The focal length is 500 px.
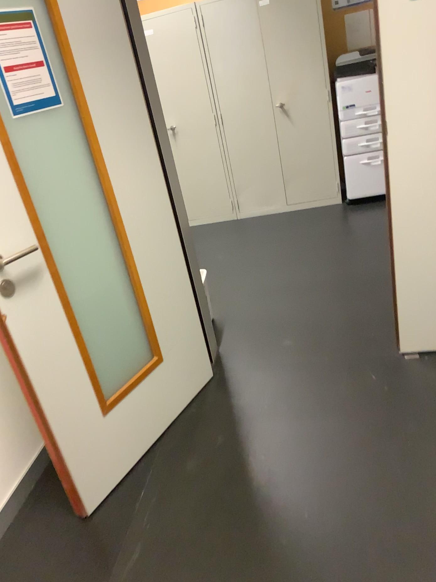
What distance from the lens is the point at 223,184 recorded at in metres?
4.77

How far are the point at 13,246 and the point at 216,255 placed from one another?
2.63m

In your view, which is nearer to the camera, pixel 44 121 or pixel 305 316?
pixel 44 121

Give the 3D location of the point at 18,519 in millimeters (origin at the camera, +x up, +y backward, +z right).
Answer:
(-871, -1914, -761)

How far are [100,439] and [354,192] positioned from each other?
11.2ft

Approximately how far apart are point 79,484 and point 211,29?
377cm

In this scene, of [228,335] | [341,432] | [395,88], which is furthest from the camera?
[228,335]

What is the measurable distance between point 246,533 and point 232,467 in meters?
0.30

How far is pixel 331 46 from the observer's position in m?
4.15

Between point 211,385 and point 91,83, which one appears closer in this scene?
point 91,83

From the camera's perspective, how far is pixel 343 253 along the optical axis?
359 cm

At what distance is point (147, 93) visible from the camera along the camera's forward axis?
2.08 metres

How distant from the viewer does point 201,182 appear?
4.79 m

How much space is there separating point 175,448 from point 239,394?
41 cm

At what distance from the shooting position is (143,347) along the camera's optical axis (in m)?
2.09

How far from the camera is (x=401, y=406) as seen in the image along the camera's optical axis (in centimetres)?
204

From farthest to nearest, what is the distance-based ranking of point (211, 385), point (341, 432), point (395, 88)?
point (211, 385) > point (341, 432) > point (395, 88)

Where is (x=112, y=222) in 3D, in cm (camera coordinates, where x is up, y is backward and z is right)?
(26, -189, -40)

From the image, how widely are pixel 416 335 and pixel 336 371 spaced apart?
390 mm

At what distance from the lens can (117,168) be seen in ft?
6.14

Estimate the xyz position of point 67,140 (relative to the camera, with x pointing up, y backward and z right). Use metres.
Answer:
(0.51, -1.70, -0.51)

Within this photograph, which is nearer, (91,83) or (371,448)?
(91,83)

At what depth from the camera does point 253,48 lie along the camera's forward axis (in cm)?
420
